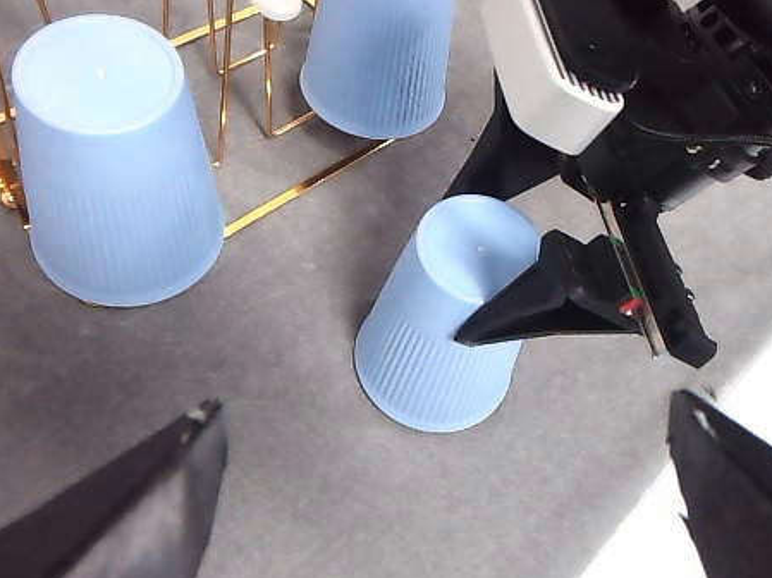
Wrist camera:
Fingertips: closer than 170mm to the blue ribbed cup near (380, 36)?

No

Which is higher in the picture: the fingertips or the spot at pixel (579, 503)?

The fingertips

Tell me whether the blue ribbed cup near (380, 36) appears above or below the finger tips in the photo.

Above

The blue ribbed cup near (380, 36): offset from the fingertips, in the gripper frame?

Left 35mm / up 27mm / forward 283mm

